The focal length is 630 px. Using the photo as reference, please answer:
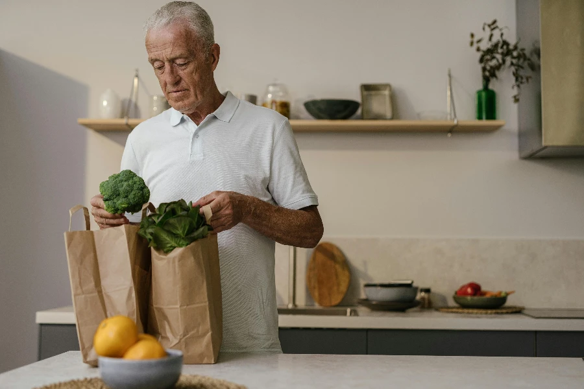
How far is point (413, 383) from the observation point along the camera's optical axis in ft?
3.50

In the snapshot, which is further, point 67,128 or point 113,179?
point 67,128

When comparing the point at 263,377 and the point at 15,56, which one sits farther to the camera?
the point at 15,56

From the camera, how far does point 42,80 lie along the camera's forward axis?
10.7ft

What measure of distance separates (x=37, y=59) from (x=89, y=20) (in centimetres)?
34

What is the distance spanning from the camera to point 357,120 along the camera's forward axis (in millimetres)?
2957

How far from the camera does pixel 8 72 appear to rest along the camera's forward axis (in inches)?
129

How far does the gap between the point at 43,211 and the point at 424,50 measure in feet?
6.78

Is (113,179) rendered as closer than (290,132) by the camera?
Yes

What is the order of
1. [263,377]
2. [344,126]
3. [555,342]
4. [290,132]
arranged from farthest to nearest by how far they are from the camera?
[344,126], [555,342], [290,132], [263,377]

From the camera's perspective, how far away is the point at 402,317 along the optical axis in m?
2.46

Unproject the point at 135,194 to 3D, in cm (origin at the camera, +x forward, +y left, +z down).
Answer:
(122, 30, 0)

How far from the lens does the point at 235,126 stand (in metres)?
1.58

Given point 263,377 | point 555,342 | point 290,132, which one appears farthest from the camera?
point 555,342

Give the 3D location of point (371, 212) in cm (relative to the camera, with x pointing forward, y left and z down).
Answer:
(310, -39, 9)

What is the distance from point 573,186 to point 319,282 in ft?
4.28

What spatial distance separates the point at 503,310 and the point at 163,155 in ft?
5.70

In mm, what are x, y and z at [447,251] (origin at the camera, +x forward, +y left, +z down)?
(3037, -745, 272)

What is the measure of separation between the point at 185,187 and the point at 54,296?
1932mm

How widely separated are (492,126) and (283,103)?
0.99 meters

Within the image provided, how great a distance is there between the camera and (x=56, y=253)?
3172mm

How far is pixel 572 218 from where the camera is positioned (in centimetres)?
303

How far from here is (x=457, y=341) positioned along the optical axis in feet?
8.00
